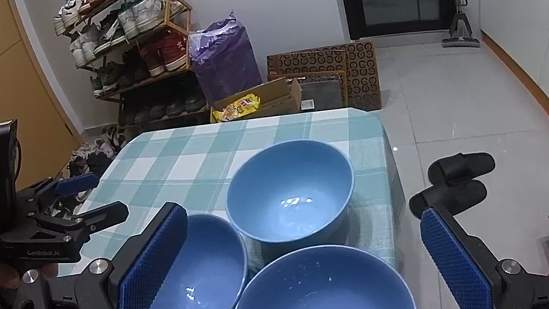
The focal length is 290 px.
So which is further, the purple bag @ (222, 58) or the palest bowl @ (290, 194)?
The purple bag

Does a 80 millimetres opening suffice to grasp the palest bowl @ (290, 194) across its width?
No

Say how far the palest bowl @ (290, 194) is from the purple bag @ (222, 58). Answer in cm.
75.0 centimetres

